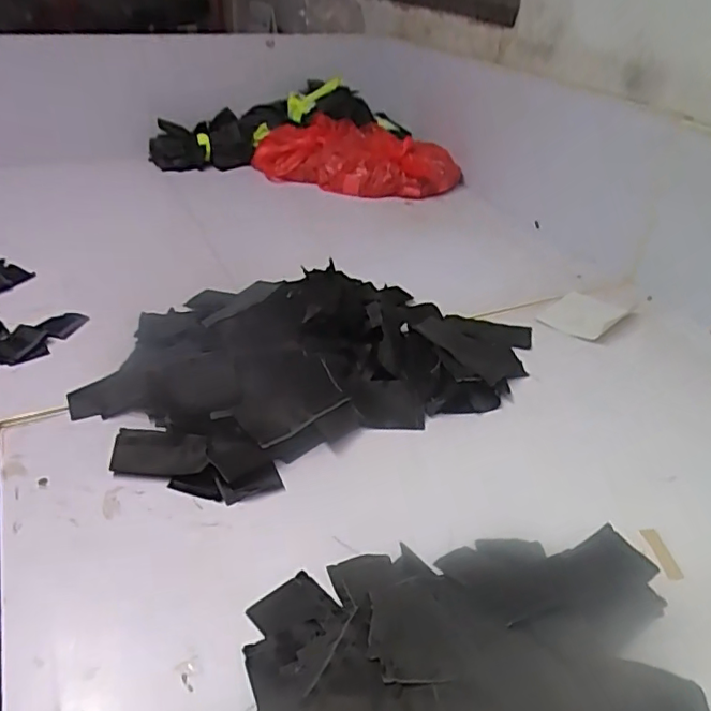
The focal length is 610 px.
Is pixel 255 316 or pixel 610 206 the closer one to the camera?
pixel 255 316

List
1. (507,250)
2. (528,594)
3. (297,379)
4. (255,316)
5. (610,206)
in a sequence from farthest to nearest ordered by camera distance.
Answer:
(507,250) > (610,206) > (255,316) > (297,379) > (528,594)

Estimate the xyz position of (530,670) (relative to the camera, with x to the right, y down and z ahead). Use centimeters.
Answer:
(11.5, 20.8, 39.9)

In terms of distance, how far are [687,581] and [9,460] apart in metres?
0.615

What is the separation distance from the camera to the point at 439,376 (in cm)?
66.4

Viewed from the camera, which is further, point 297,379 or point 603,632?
point 297,379

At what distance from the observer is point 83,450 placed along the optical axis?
0.598 m

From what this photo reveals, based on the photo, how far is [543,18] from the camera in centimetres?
109.1

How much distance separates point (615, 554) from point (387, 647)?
22.1 centimetres

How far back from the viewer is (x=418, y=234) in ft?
4.362

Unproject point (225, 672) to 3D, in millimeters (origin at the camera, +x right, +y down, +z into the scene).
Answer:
(-89, 218, 419)

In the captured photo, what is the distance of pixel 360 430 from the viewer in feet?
2.054

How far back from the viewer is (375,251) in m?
1.336

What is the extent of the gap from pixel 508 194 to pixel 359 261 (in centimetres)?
34.4

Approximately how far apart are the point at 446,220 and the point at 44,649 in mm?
1086

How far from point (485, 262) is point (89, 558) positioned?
99.8cm

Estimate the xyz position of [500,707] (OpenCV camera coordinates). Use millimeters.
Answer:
(91, 222, 382)

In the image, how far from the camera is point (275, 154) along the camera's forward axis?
1.342m

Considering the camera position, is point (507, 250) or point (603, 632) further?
point (507, 250)

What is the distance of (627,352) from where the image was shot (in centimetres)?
78.6

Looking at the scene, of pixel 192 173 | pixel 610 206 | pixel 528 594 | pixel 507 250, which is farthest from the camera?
pixel 192 173

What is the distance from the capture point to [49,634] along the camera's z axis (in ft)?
1.454

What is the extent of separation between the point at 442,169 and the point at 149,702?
110.4cm
